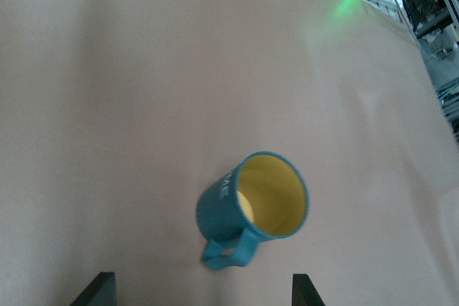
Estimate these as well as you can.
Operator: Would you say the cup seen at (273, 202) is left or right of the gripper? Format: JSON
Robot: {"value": "right"}
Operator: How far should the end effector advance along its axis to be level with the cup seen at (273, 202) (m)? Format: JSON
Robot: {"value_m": 0.129}
